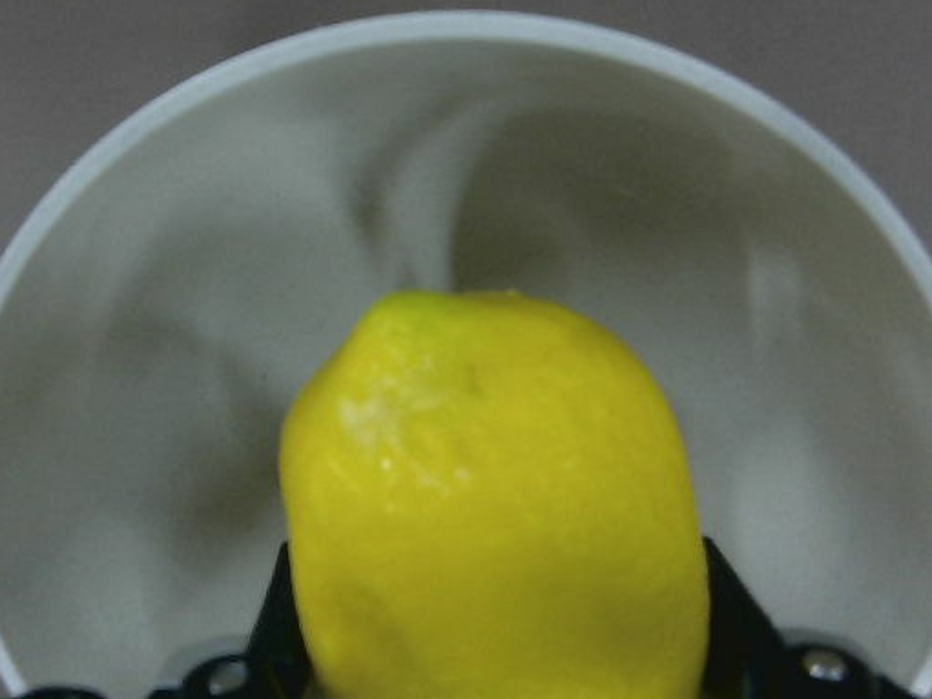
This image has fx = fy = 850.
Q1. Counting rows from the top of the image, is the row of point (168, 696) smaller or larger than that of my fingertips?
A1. larger

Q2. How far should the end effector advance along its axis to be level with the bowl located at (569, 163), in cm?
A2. 1.1 centimeters

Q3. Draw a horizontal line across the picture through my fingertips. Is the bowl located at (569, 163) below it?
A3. no

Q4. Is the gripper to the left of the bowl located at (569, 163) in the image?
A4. yes

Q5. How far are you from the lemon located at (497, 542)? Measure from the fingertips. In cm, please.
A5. 5.0 centimeters

